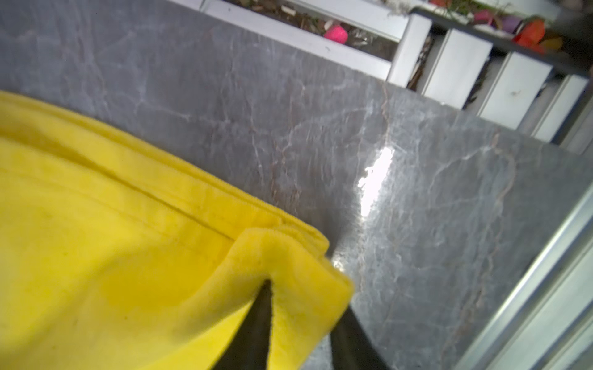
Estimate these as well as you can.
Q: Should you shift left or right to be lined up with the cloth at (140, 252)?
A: left
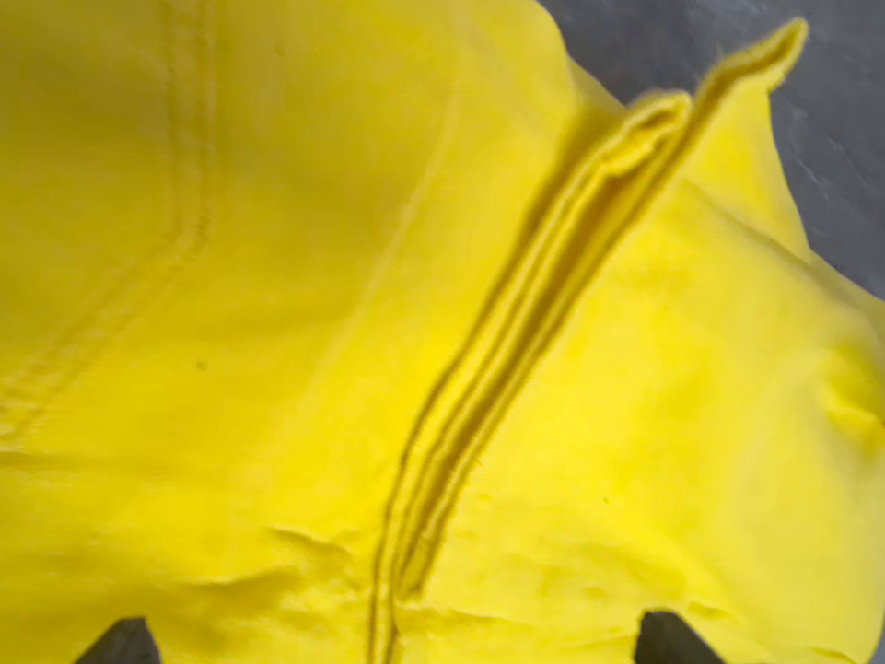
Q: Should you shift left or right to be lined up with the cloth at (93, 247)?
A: left
